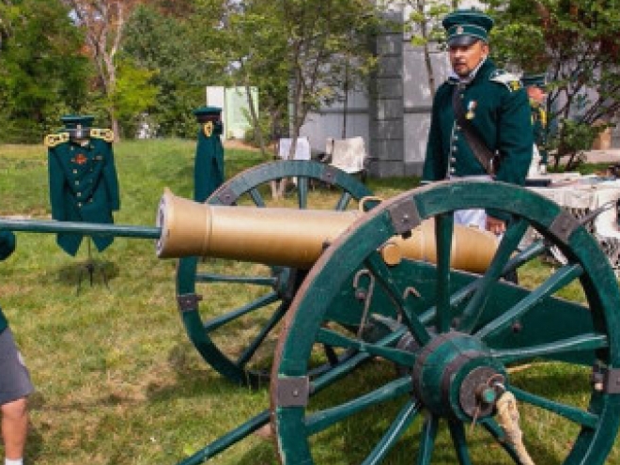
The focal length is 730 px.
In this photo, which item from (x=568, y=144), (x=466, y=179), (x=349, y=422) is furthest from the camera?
(x=568, y=144)

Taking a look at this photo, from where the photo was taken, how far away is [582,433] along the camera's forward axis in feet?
9.12

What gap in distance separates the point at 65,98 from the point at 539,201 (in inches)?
1143

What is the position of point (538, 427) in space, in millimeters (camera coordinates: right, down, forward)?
(1084, 931, 3592)

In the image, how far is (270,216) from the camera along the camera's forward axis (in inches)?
105

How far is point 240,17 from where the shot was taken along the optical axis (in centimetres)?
1075

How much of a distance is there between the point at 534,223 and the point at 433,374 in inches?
23.5

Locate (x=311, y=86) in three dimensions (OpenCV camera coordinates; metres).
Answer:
(0.01, -2.41, 12.17)

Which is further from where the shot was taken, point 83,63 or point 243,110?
point 83,63

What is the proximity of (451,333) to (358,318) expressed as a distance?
0.57m

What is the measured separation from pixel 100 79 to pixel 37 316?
27387 mm

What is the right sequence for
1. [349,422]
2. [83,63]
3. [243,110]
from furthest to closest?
1. [83,63]
2. [243,110]
3. [349,422]

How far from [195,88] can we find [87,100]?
4460mm

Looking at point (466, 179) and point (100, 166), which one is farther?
point (100, 166)

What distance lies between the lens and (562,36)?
10064 mm

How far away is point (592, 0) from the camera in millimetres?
9418

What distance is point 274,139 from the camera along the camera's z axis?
1427cm

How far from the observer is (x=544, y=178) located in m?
7.16

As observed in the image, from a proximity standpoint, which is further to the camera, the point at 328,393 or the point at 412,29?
the point at 412,29

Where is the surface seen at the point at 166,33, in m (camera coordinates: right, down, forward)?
(-6.11, -8.49, 30.81)

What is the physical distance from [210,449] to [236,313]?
1.43 metres

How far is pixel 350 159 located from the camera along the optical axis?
12507mm

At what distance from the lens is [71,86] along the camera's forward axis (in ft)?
94.7
